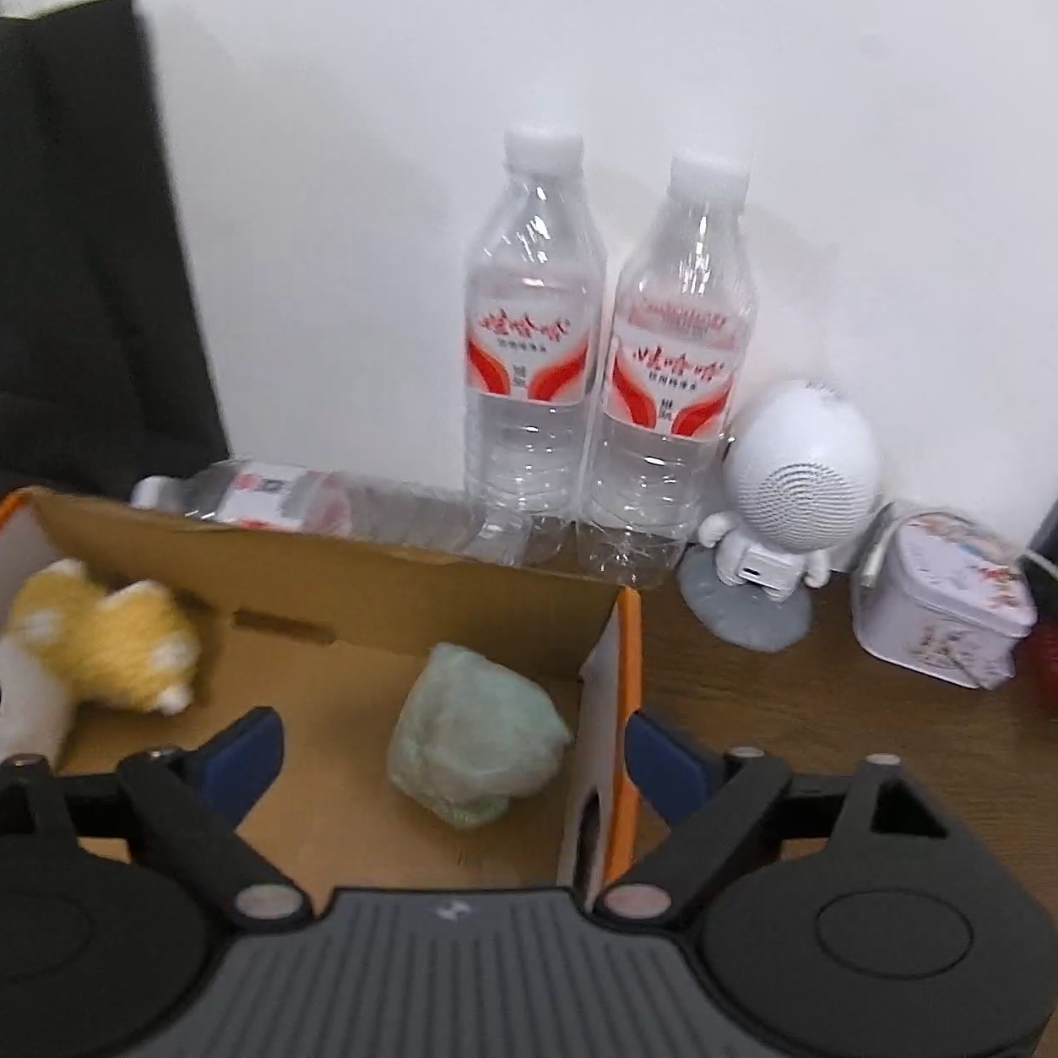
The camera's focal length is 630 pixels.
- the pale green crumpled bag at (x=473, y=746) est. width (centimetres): 6.3
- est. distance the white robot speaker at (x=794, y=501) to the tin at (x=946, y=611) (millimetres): 124
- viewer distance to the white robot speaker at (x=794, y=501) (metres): 0.253
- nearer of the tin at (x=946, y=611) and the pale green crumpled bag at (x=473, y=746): pale green crumpled bag
